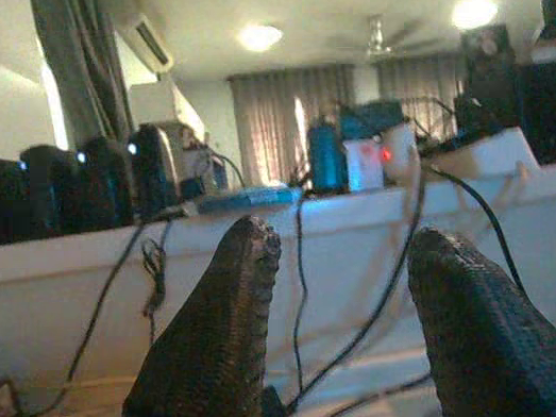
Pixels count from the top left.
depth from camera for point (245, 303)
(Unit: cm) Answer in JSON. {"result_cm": 7.4}
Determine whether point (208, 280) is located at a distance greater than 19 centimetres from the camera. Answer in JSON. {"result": false}
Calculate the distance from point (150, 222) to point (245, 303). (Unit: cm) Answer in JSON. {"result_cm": 42.1}
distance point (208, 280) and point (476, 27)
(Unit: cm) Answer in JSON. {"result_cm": 85.3}
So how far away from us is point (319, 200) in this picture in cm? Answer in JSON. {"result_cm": 47.4}
